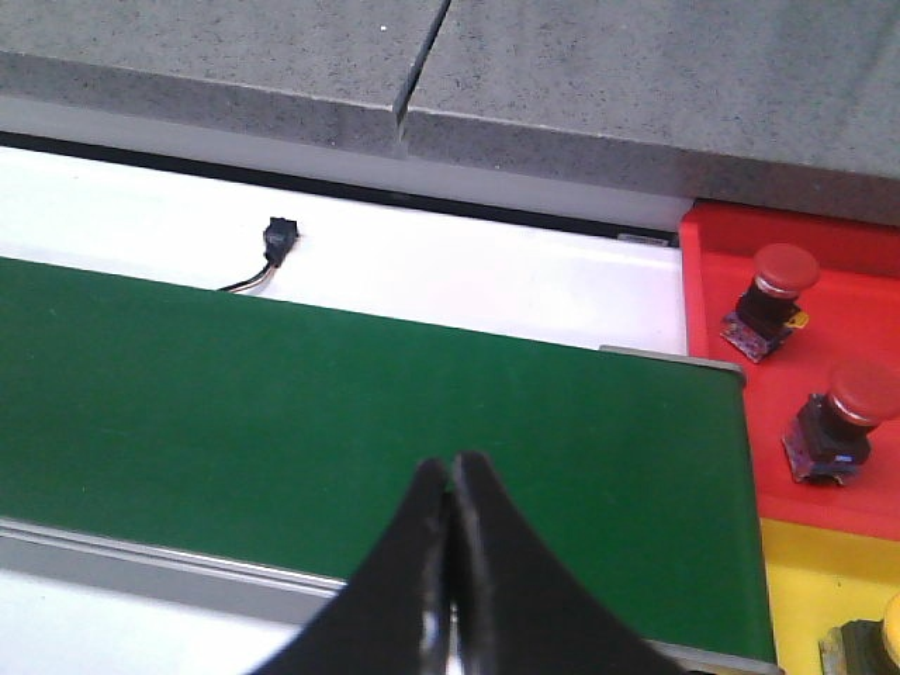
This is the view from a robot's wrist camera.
> If the camera were level and pointing due south, would the yellow tray located at (833, 577) be toward the west or east?
West.
> Relative to the domed red button located at (789, 267), does the gripper go toward or away from it when sliding slightly right in the camera's view?
Toward.
> If the photo is cropped starting at the upper edge, would the domed red button located at (789, 267) be removed before the yellow button located at (892, 615)?
Yes.
